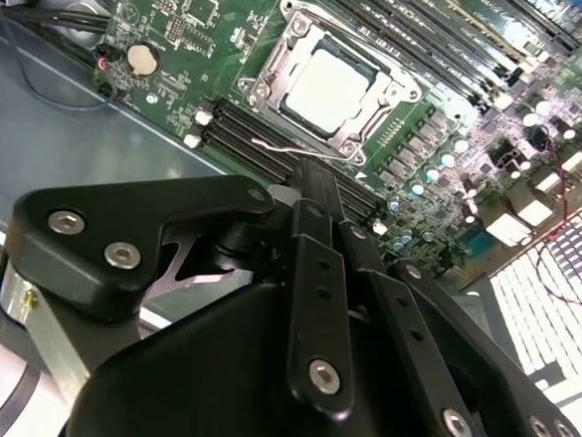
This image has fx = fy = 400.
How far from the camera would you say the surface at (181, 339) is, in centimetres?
6.9
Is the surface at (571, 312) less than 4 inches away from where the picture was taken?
nope
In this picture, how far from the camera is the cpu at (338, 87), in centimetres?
24.7
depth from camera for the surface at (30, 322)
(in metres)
0.076
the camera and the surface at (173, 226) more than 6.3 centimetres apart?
yep
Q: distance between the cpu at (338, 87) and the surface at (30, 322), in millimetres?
215
